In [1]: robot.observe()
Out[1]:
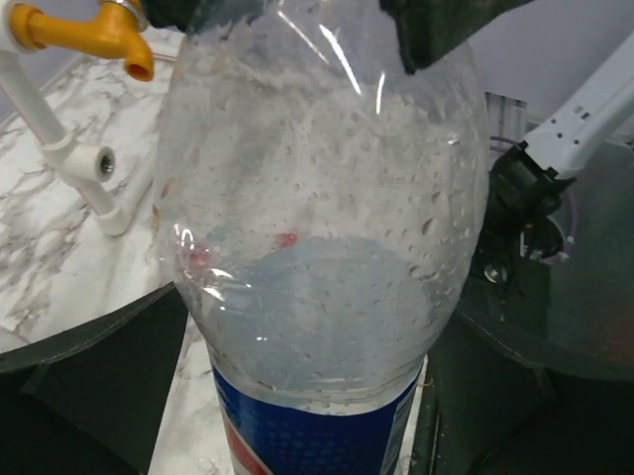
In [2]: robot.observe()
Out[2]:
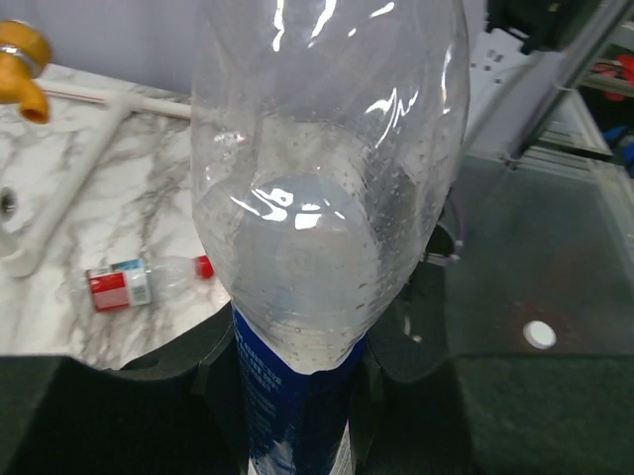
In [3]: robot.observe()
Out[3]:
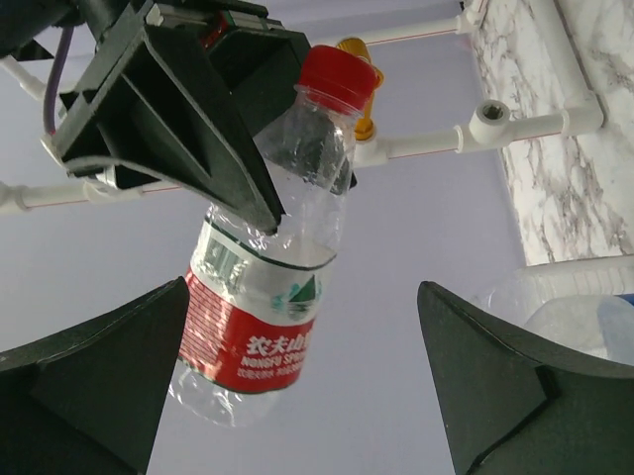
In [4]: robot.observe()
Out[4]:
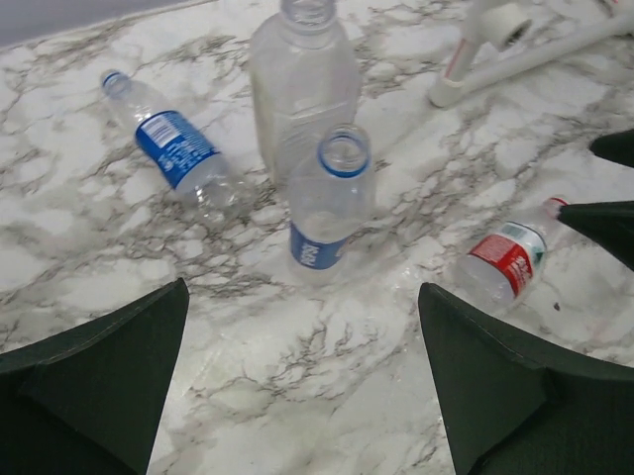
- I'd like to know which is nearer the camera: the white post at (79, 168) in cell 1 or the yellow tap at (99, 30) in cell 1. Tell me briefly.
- That would be the yellow tap.
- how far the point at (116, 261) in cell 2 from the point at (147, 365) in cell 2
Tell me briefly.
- Approximately 535 mm.
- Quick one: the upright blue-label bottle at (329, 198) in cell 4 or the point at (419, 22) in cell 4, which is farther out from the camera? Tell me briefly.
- It's the point at (419, 22) in cell 4.
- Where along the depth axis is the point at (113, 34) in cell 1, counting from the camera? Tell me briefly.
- I'd estimate 269 mm.
